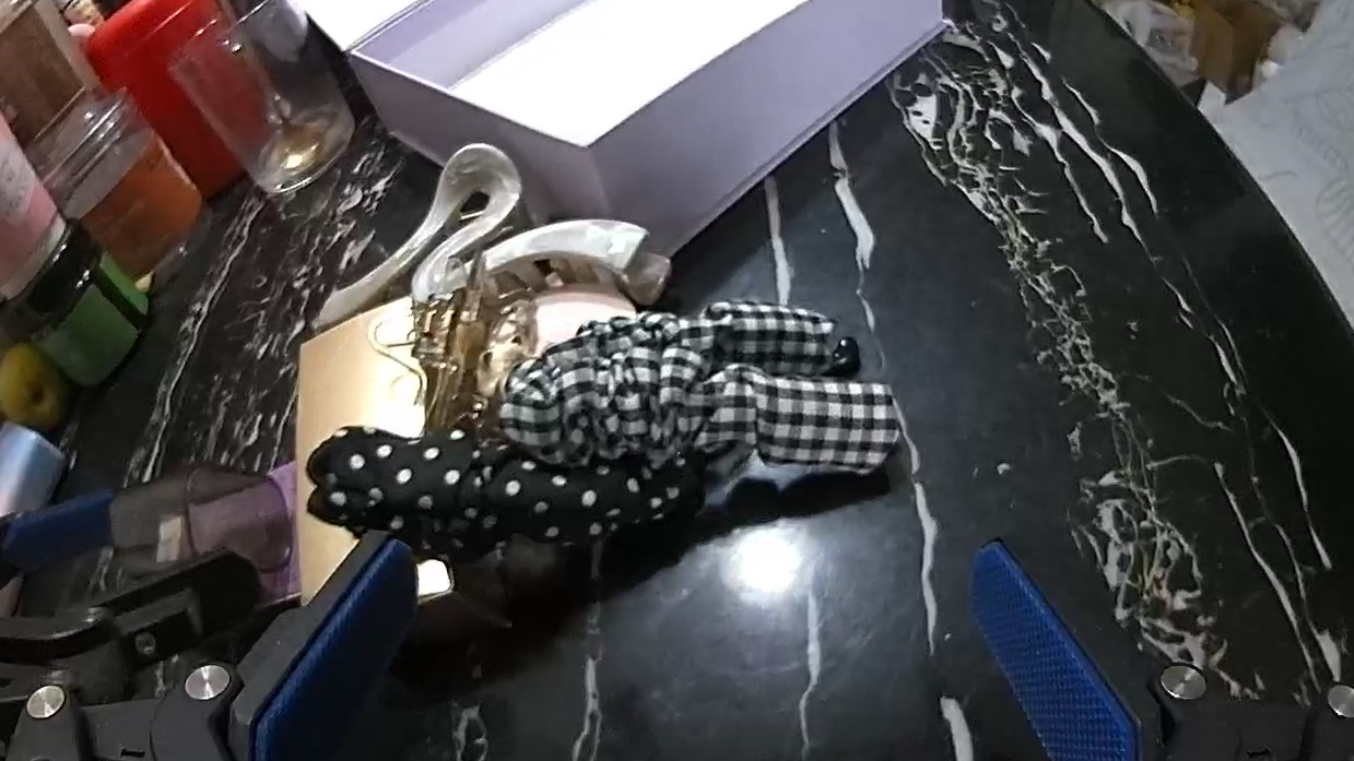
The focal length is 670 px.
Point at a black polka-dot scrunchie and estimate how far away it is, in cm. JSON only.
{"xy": [450, 491], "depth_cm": 13.6}
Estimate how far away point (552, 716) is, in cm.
14.8
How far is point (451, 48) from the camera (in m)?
0.35
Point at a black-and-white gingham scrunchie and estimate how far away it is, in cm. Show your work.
Pixel: (657, 388)
Opposite edges: (508, 380), (888, 388)
Apparent size = sqrt((888 - 508)^2 + (388 - 380)^2) = 380 px
Actual size ≈ 9.3 cm
Depth = focal length * actual size / apparent size = 670 * 9.3 / 380 = 16.4 cm
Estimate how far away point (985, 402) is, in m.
0.18
